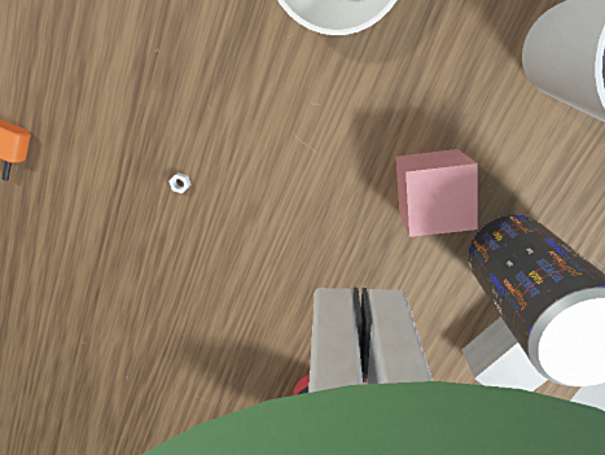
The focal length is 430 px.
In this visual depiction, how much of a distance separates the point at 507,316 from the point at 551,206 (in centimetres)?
11.5

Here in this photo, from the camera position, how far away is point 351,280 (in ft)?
1.183

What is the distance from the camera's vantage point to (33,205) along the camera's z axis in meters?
0.352

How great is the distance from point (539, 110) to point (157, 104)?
10.88 inches

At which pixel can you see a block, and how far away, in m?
(437, 192), 0.280 m

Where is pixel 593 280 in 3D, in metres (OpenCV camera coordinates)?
(0.161, 0.029, 0.228)

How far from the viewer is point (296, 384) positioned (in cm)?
40.5

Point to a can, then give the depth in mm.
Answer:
[557,302], 225 mm

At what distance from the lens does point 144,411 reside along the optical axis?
16.81 inches

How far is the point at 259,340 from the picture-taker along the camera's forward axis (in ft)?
1.275

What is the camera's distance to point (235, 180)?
334 mm

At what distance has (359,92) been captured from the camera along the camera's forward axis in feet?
0.997

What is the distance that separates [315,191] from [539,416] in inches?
11.92

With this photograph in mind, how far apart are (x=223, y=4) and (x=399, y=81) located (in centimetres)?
13.0

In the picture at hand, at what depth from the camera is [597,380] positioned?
9.36 inches

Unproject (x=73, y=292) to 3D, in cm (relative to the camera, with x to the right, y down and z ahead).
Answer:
(-19.5, 5.5, 38.1)

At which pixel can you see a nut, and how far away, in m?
(175, 184), 0.335 m
